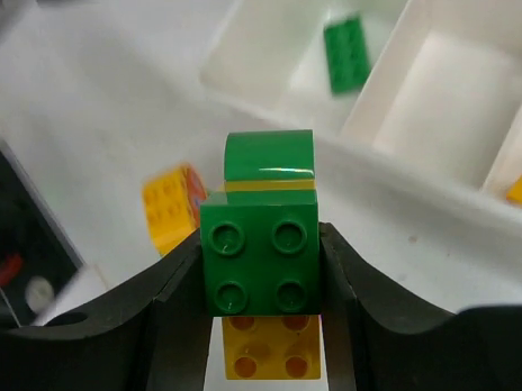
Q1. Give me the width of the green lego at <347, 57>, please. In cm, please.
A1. Around 3 cm across.

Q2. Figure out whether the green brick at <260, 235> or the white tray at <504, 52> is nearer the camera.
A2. The green brick is closest.

